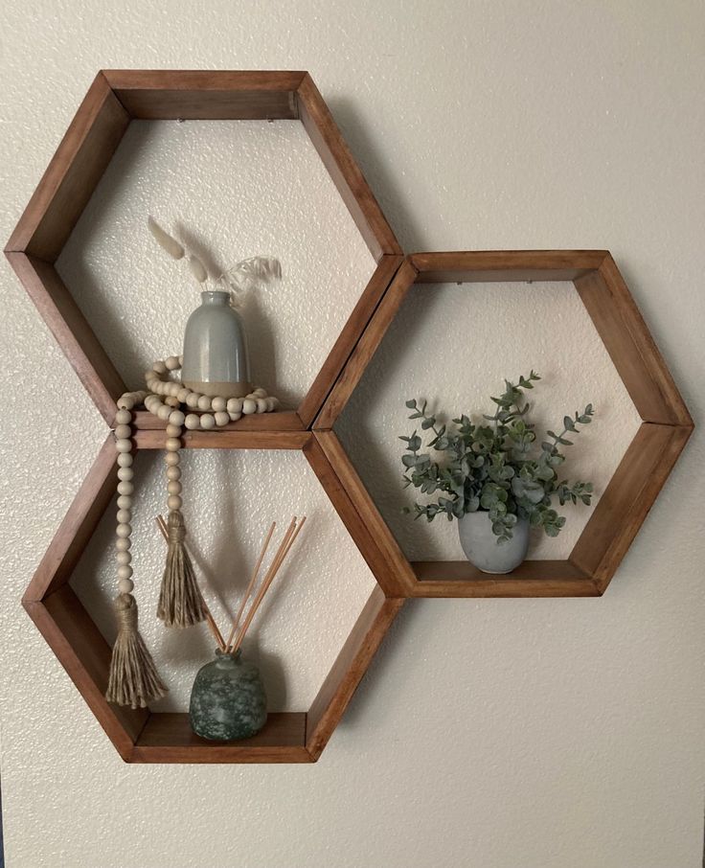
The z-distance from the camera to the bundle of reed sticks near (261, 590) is 0.976 m.
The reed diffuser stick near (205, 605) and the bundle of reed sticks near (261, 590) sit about 0.069 m from each other.
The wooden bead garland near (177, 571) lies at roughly 0.916 m from the camera.
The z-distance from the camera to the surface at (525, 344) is 1.006 m.
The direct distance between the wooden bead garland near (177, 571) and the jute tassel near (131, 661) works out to 0.103 m.
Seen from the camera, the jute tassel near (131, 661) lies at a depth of 0.913 m.
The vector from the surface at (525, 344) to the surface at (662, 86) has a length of 0.320 m.
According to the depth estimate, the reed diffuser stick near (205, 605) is 0.936 m from the camera.
